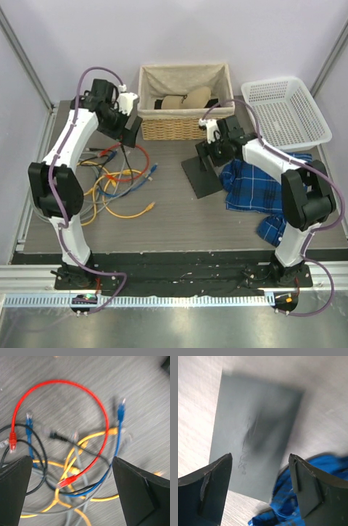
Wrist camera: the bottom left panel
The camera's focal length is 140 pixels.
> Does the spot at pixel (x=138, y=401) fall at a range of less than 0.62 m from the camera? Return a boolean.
true
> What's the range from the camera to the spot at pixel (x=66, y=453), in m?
~0.309 m
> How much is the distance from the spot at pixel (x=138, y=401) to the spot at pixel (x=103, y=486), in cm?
~21.2 cm
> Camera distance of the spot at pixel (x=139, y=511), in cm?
~9.2 cm
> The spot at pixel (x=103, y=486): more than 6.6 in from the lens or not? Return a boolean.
true
